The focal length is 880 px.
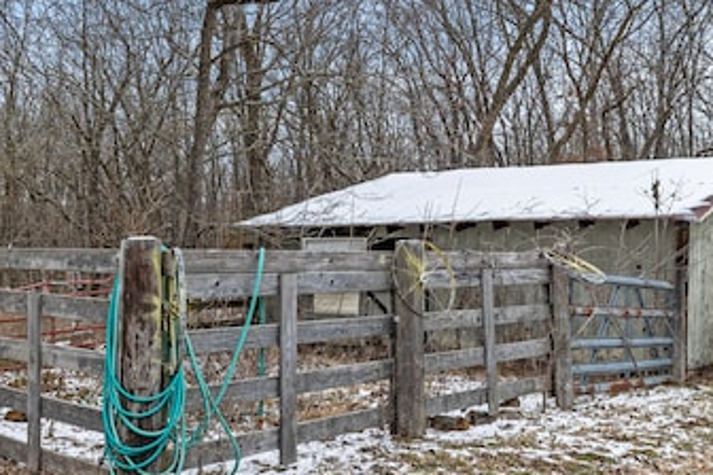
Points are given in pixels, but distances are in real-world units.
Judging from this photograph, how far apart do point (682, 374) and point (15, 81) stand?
1121 centimetres

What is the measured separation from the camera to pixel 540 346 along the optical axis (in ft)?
27.7

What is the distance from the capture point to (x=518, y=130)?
2559 cm

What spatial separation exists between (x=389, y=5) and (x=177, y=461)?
19.2m

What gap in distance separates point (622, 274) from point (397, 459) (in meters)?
6.12

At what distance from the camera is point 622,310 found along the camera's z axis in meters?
9.55

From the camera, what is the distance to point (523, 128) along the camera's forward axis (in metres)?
25.6

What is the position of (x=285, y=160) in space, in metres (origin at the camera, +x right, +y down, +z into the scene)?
(-1.58, -1.72, 19.41)

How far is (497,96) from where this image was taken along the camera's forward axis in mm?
23200

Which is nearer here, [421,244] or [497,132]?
[421,244]

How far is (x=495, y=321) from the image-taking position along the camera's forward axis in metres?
7.92

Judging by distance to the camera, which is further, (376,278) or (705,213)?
(705,213)

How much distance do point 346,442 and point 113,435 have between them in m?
2.18

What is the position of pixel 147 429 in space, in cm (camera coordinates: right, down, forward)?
(-125, 114, 524)

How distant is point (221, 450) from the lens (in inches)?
224

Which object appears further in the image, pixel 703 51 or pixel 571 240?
pixel 703 51

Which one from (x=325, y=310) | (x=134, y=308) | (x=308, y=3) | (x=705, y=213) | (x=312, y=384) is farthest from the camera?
(x=308, y=3)

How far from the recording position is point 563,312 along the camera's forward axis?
8614 mm

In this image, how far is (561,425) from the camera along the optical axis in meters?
7.85

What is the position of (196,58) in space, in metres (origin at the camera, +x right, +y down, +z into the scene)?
(-2.61, -2.92, 14.16)

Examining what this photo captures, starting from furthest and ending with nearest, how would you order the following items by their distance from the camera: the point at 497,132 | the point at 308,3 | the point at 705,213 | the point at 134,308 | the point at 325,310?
the point at 497,132, the point at 308,3, the point at 325,310, the point at 705,213, the point at 134,308

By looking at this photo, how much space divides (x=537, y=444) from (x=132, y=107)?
10.5m

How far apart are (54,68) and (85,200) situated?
240 cm
